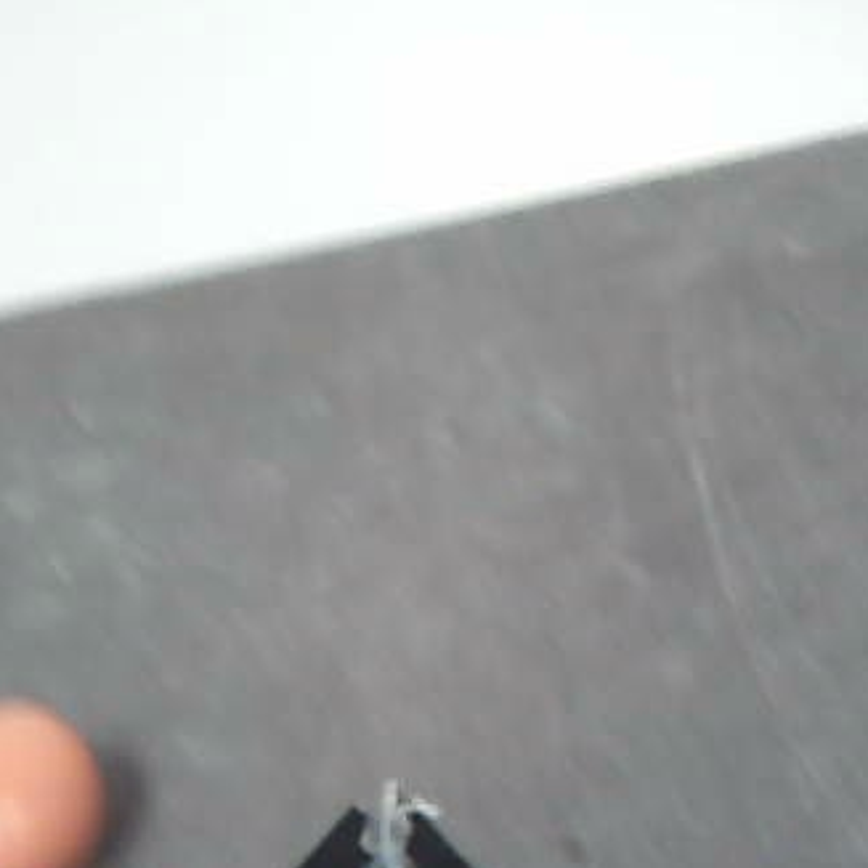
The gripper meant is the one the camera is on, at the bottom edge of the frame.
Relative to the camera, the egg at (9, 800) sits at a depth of 0.296 m.
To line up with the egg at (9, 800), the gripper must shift left.
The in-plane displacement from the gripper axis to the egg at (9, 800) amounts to 0.095 m left and 0.080 m down.
